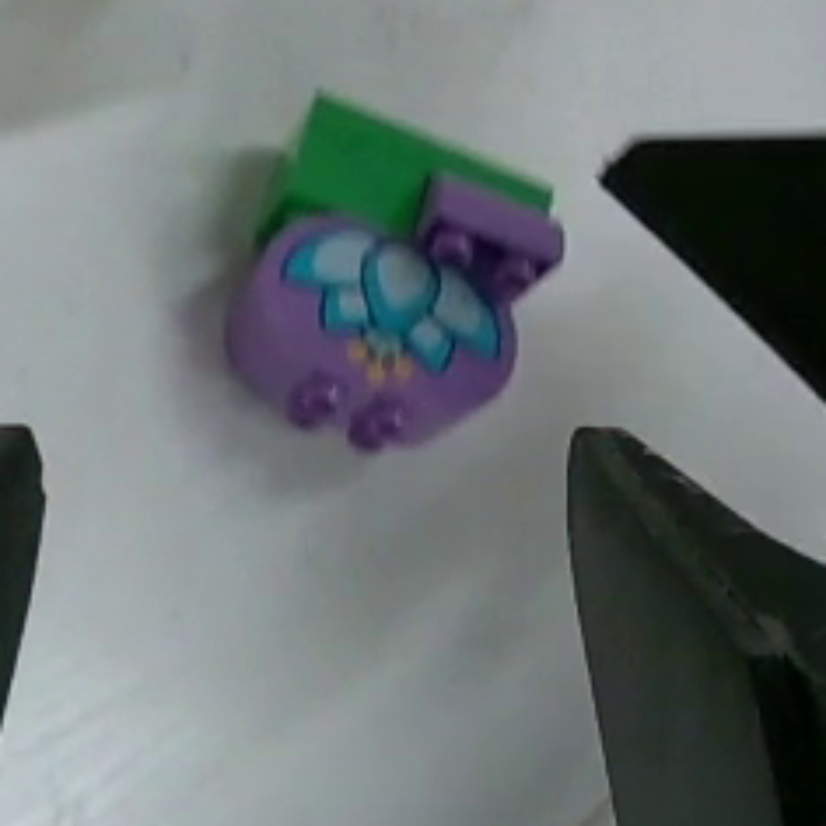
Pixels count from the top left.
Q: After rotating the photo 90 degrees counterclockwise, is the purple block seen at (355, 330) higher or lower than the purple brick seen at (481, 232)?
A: lower
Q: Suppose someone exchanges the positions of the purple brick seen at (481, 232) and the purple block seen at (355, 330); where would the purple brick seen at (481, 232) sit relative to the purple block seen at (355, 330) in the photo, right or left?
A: left
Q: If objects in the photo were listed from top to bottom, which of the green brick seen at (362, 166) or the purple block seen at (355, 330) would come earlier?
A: the green brick
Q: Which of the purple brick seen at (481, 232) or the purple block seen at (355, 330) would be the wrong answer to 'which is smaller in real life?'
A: the purple block
